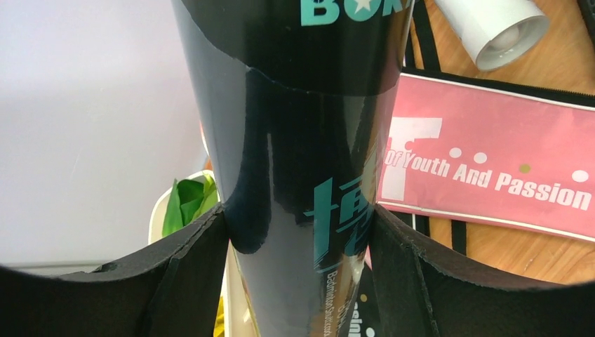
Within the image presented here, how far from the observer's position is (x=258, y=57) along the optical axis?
6.7cm

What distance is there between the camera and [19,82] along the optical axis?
473 millimetres

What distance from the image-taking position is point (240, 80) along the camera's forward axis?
0.072 m

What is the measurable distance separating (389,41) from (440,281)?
0.057 m

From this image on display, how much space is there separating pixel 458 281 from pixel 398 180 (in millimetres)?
301

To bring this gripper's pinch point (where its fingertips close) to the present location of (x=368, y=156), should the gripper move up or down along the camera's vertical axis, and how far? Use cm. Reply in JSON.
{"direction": "up", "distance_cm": 2.2}

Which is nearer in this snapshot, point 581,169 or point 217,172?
point 217,172

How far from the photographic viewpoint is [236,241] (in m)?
0.121

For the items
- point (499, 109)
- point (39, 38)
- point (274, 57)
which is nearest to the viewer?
point (274, 57)

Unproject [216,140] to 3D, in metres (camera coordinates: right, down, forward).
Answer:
(-0.026, -0.009, 0.091)

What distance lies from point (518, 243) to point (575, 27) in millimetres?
214

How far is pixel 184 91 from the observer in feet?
2.063

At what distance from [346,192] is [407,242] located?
0.025 metres

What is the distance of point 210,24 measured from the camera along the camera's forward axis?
6.7 cm

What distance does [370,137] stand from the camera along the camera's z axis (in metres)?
0.088

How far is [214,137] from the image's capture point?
91 mm

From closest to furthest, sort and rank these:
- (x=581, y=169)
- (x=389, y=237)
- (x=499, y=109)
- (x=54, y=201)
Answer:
(x=389, y=237) → (x=581, y=169) → (x=499, y=109) → (x=54, y=201)

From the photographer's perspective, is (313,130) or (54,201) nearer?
(313,130)

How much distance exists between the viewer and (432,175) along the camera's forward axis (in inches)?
12.85

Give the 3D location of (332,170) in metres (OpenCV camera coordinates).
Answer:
(0.008, 0.000, 0.087)

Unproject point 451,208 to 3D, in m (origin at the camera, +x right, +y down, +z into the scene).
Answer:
(0.152, 0.037, 0.309)

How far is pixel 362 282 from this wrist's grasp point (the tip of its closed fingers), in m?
0.266

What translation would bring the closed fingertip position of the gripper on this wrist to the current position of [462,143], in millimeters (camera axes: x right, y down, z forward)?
(170, -47, 169)

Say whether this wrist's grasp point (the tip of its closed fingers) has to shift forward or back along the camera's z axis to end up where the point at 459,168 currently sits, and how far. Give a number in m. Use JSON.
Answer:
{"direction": "forward", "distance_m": 0.164}

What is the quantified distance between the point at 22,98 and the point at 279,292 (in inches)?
23.41

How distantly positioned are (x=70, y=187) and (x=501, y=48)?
0.732 meters
